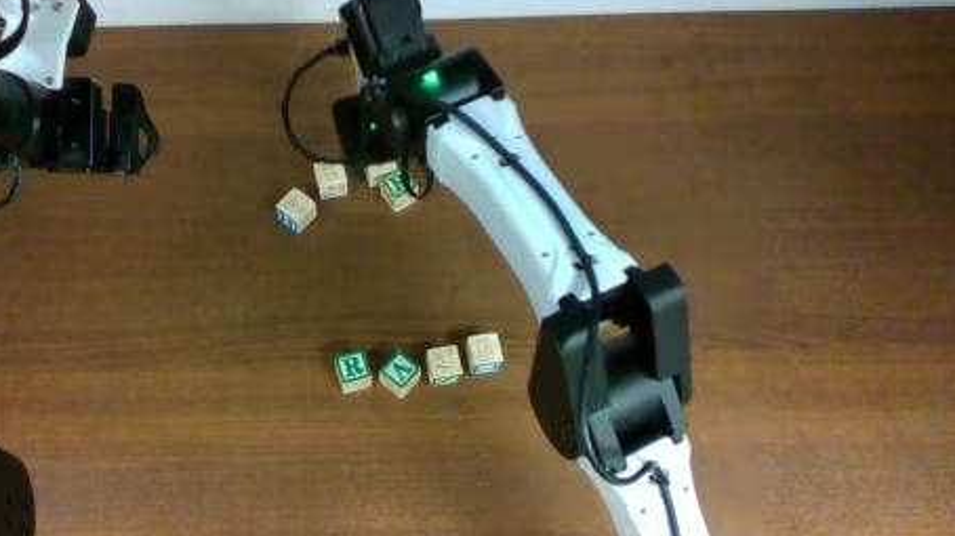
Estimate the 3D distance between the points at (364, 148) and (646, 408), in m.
0.369
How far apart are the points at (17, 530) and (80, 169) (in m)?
0.285
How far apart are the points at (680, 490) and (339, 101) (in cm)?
44.3
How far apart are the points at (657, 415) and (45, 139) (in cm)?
46.1
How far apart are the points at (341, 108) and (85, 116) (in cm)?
25.6
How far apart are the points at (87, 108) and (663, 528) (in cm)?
49.6
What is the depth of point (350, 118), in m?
0.865
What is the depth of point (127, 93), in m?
0.707
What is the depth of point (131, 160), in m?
0.700
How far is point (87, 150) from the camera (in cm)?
68.7
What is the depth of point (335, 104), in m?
0.862
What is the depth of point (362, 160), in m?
0.871
